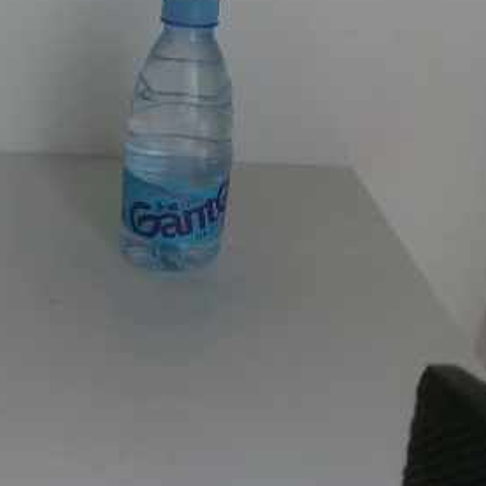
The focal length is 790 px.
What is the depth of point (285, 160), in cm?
68.1
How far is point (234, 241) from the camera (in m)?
0.555
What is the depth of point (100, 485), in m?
0.345
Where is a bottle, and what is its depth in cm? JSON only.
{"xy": [178, 141], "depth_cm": 47.2}
